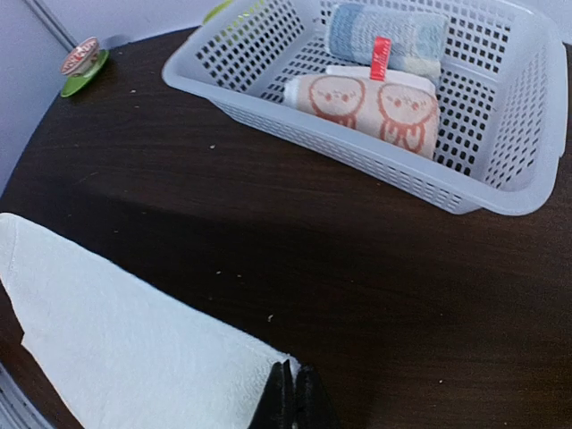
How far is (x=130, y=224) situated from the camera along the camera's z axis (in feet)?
1.076

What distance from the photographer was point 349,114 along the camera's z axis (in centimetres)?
24.4

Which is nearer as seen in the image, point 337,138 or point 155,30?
point 337,138

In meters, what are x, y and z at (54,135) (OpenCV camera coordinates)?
(-0.492, -0.161, 0.486)

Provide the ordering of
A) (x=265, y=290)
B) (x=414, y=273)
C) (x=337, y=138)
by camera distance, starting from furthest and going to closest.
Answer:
(x=265, y=290)
(x=414, y=273)
(x=337, y=138)

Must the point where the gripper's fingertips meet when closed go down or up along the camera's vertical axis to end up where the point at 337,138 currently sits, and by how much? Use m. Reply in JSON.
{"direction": "up", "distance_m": 0.099}

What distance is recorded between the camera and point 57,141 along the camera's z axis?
47.0 cm

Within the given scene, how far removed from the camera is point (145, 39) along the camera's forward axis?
0.537m

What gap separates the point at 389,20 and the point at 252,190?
23.8 cm

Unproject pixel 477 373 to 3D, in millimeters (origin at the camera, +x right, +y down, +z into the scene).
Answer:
(150, 128, 187)

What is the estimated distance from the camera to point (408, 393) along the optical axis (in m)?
0.196

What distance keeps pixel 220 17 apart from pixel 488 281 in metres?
0.376

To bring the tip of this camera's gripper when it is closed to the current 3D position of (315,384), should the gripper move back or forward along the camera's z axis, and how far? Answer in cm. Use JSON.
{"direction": "back", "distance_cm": 1.7}

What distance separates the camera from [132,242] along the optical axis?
1.040 feet

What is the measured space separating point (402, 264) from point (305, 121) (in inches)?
5.58

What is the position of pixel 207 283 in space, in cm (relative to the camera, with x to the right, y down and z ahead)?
(-7.8, 6.7, 27.4)

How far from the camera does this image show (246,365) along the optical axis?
0.136 m

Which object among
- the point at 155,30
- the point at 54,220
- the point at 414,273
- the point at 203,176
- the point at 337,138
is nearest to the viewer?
the point at 337,138

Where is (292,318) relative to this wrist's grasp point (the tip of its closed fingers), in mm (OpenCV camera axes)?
(0, 34, 152)

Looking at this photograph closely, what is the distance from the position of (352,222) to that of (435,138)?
10.4cm

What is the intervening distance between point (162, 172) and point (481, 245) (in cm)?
35.3

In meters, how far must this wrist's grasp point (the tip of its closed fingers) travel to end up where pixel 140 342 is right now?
0.124

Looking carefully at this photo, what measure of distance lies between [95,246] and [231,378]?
29.5cm

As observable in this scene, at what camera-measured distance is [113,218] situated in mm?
340

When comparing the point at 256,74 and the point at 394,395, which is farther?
the point at 256,74

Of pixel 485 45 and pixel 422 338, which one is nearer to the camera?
pixel 422 338

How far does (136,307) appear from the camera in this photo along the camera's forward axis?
0.172 meters
